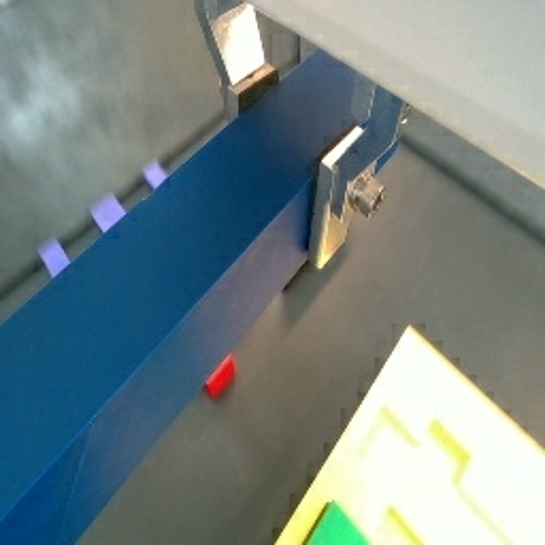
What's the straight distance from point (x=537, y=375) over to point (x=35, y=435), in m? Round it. About 0.42 m.
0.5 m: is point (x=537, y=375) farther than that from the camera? No.
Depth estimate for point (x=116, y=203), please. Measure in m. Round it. About 0.39 m.
